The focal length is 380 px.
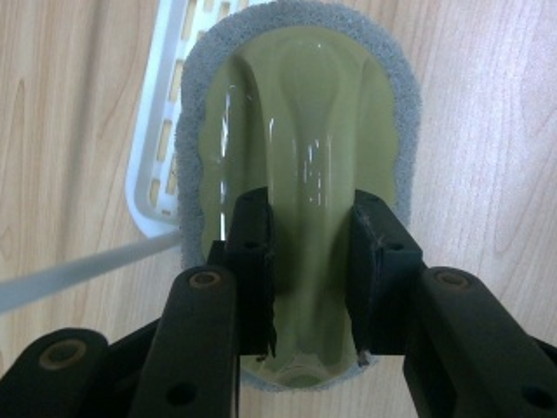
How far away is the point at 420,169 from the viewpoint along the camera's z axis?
0.632ft

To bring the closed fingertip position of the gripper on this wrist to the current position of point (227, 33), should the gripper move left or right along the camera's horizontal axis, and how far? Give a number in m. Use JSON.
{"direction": "left", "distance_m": 0.023}

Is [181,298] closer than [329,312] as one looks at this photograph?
Yes

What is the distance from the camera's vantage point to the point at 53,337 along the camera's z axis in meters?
0.061

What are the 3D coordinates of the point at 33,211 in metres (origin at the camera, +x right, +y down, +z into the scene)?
(-0.153, 0.002, 0.232)

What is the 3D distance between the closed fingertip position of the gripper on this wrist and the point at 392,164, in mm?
36

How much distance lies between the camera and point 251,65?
9.6 cm

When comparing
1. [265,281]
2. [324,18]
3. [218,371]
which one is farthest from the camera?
[324,18]

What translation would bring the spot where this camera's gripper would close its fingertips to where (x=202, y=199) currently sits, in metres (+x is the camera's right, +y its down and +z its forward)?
(-0.032, -0.011, 0.007)

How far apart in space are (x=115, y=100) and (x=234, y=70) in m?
0.141

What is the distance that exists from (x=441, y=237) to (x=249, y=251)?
5.79 inches

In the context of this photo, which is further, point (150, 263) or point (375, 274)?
point (150, 263)

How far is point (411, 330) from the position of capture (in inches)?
3.06

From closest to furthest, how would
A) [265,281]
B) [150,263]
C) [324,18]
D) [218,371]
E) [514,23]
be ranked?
[218,371] → [265,281] → [324,18] → [514,23] → [150,263]

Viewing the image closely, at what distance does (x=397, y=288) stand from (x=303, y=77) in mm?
54

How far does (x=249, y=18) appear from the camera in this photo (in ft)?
0.363

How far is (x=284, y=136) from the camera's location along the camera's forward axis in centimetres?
9.3

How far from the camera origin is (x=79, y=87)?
219 mm

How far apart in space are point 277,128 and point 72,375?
6.6 cm

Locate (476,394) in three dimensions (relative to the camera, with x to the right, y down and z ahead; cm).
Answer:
(2.7, 2.5, 5.1)

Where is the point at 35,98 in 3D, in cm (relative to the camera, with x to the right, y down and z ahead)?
(-14.7, -6.7, 22.4)

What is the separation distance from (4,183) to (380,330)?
0.251m

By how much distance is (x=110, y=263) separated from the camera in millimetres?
226

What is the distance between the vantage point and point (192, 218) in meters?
0.131

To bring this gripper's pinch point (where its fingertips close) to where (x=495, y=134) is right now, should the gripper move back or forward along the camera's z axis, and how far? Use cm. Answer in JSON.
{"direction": "forward", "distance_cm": 7.1}

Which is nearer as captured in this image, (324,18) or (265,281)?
(265,281)

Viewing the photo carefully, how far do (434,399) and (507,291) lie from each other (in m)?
0.152
